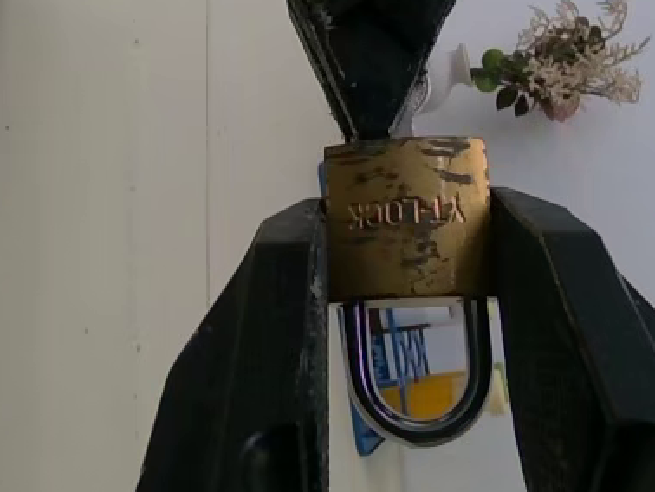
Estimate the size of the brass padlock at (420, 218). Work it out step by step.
True size ≈ 2.3 cm
Endpoints: (328, 221), (489, 216)
Size in the image = √((489 - 328)² + (221 - 216)²) = 161 px
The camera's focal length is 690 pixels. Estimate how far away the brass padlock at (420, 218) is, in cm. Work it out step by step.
Depth = focal length · true size / size in the image = 690 · 2.3 / 161 = 9.9 cm
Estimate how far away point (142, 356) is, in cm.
27.2
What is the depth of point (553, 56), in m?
0.671
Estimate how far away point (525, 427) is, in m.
0.080
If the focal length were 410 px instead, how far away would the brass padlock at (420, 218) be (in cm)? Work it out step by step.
Depth = focal length · true size / size in the image = 410 · 2.3 / 161 = 5.9 cm
